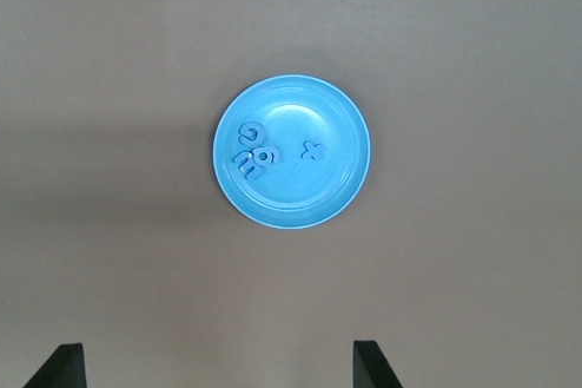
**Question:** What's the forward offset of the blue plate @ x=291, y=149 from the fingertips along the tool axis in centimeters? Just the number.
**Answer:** 43.6

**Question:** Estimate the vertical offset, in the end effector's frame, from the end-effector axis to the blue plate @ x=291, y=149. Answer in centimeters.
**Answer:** up by 5.4

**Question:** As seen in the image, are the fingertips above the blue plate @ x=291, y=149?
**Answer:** no

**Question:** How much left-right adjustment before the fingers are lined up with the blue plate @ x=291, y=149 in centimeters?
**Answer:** right by 7.0

